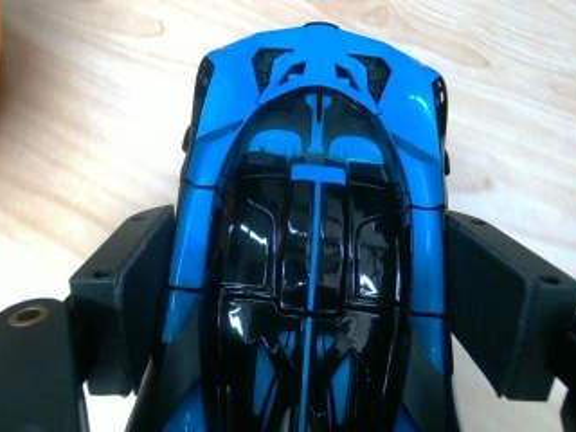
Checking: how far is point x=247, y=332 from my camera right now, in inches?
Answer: Approx. 3.0 inches
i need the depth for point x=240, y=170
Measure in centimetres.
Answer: Approx. 8.4 centimetres
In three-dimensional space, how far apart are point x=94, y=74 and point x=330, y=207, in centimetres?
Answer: Approx. 15.5 centimetres
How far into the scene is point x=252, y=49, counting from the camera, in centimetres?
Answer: Approx. 9.3 centimetres
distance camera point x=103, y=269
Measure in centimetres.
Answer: Approx. 6.3 centimetres
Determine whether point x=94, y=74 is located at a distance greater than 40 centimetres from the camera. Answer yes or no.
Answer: No
